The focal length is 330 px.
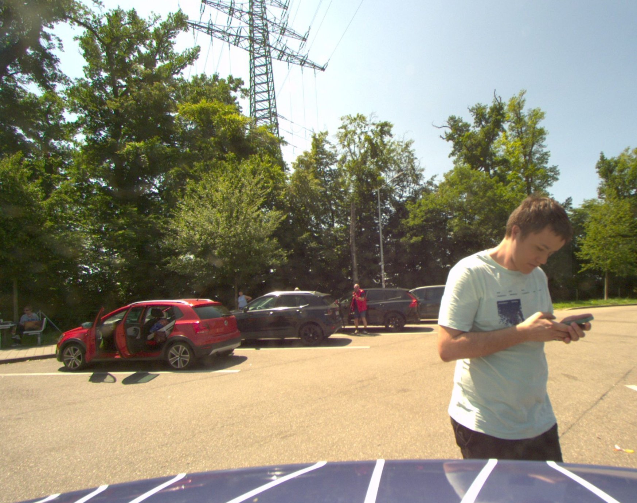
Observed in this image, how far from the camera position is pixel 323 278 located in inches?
998

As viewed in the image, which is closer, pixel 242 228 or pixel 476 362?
pixel 476 362

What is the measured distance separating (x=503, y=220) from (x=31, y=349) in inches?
1149

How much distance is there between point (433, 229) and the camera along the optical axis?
3067cm

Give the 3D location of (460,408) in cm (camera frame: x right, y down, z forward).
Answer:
(51, 55, 105)

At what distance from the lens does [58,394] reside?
6686mm

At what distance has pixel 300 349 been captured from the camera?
9.82 meters

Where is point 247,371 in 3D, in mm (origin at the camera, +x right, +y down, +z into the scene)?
(-1485, 2637, 7432)

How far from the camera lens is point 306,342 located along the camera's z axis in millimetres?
9547

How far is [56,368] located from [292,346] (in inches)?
210

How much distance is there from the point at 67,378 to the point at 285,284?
1627 centimetres

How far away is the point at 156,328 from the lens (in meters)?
7.84

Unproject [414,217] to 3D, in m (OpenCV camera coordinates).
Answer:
(8.15, -2.86, 27.15)

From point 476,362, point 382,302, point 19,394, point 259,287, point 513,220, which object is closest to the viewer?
point 476,362

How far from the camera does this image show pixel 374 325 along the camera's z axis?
38.5 feet

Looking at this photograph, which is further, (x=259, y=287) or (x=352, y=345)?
(x=259, y=287)

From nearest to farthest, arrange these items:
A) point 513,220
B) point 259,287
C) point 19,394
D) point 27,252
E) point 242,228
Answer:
1. point 19,394
2. point 27,252
3. point 242,228
4. point 259,287
5. point 513,220

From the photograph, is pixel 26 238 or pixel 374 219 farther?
pixel 374 219

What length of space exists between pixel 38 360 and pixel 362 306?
8911 millimetres

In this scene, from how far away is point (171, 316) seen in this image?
8.56 metres

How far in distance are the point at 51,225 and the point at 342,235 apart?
60.4 ft

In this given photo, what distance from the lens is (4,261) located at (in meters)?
13.6

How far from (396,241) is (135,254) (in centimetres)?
2050
